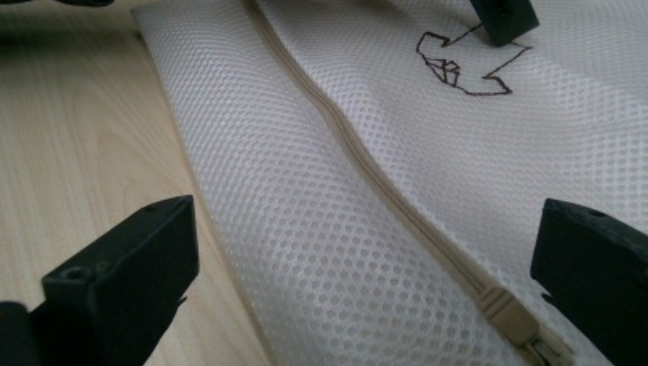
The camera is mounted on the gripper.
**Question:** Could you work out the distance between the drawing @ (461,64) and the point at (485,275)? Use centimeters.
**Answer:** 12 cm

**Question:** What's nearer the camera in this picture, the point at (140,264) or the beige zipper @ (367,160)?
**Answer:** the point at (140,264)

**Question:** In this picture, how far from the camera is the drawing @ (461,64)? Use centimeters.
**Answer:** 19 cm

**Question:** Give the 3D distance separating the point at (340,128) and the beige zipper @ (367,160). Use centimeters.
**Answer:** 2 cm

